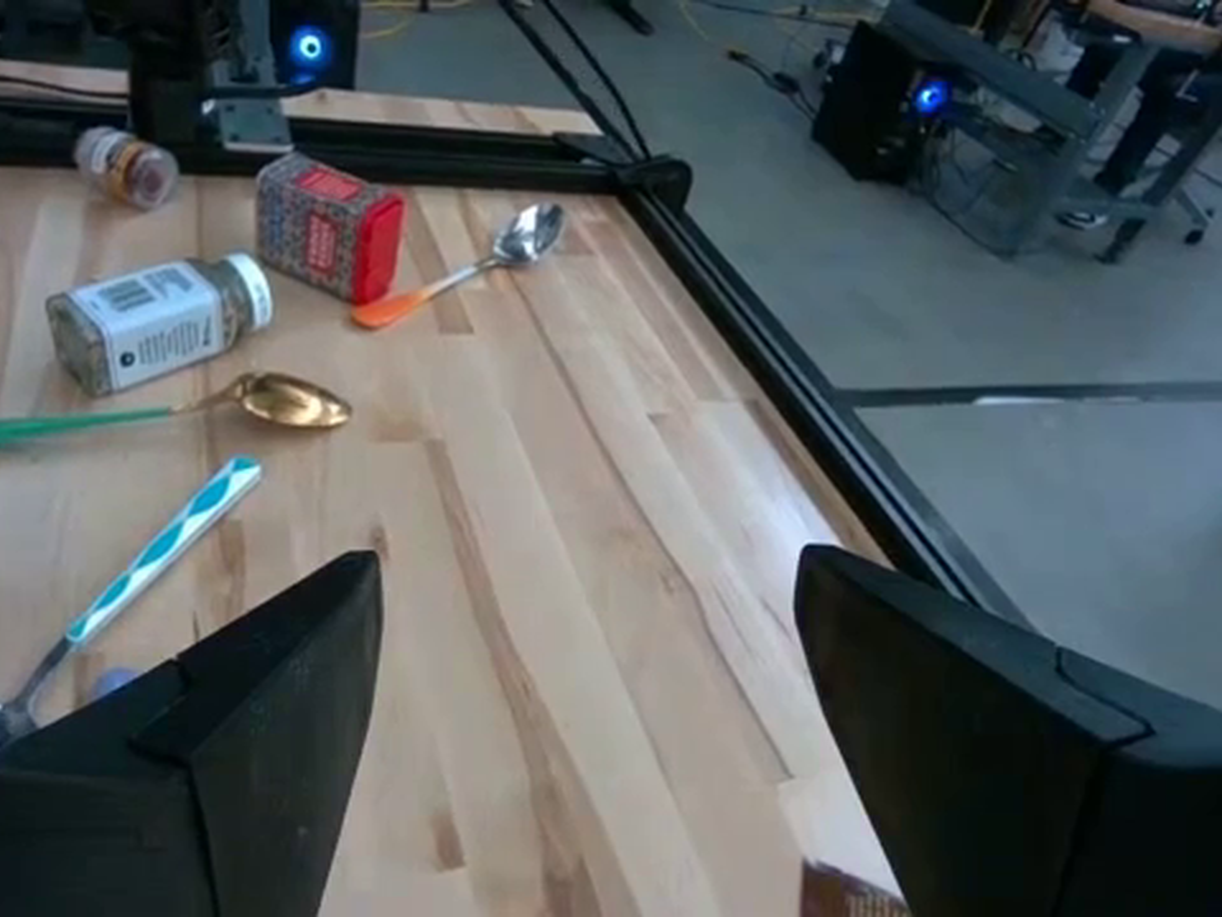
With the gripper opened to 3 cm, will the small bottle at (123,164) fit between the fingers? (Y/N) N
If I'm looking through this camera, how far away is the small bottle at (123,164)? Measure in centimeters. 54.5 cm
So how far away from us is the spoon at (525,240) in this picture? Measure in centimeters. 59.9 cm
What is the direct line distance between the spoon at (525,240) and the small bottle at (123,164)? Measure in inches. 10.8 in
